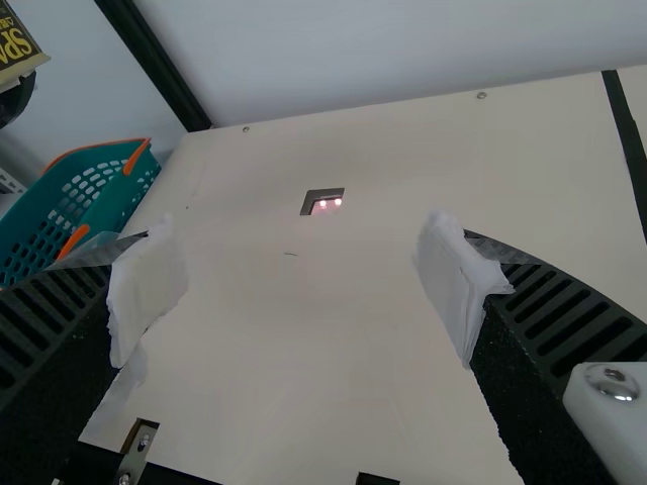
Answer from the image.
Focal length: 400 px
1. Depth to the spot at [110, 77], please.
Roughly 85.7 cm from the viewpoint.
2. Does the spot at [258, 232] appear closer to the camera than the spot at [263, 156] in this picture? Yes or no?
yes
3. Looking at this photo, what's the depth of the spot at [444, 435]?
About 36.1 cm from the camera.
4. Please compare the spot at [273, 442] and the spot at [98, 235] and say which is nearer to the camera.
The spot at [273, 442] is closest.
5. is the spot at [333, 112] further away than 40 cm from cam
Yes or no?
yes
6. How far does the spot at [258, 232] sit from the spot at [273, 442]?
Approximately 29.9 cm.
